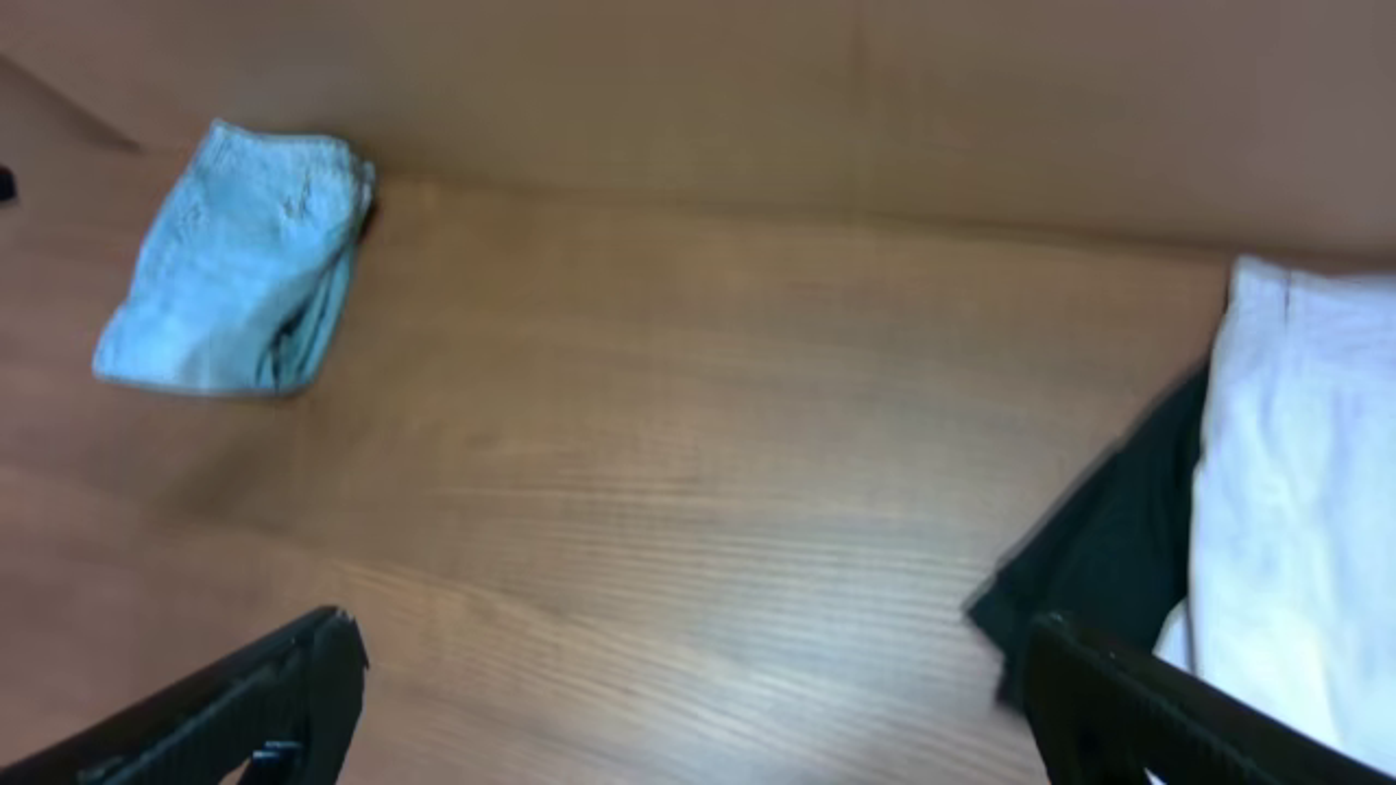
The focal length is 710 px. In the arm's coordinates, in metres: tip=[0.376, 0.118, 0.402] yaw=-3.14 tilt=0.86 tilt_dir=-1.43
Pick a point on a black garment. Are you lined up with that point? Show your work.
Black garment: pixel (1098, 568)
Where the gripper would land if it went straight down: (791, 694)
Offset right in the image ≈ 0.198 m
Offset up in the image ≈ 0.075 m
Image right, in the arm's axes = (cos(yaw), sin(yaw)) = (cos(-3.14), sin(-3.14)) = (-1.000, -0.002)
Image up, in the arm's axes = (-sin(yaw), cos(yaw)) = (0.002, -1.000)
Move = offset right * image right + offset up * image up = 0.198 * (-1.000, -0.002) + 0.075 * (0.002, -1.000) = (-0.198, -0.075) m
Goal = tip + move = (0.376, 0.118) + (-0.198, -0.075) = (0.178, 0.043) m
Length of the move = sqrt((-0.198)^2 + (-0.075)^2) = 0.212 m
Lined up (within 0.02 m)? 0.212 >= 0.02, so no
